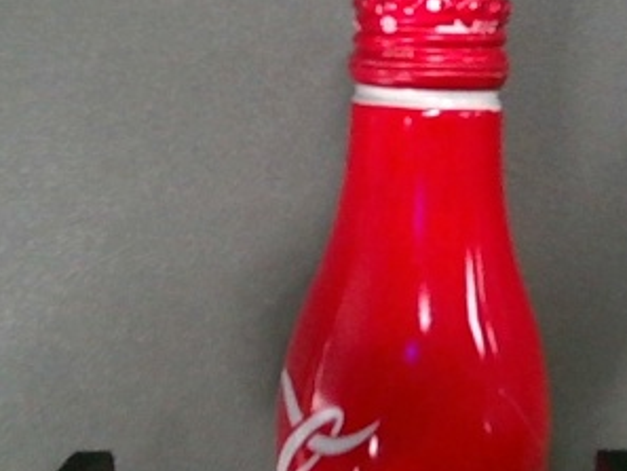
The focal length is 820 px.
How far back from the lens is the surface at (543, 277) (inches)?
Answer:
6.9 inches
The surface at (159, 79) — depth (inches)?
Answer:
6.9 inches
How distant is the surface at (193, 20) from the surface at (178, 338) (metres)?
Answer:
0.070 metres
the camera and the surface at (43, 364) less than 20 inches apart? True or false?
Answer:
True
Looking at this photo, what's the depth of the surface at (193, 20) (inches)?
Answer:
6.8 inches
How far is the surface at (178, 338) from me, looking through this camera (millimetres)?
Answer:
187 millimetres
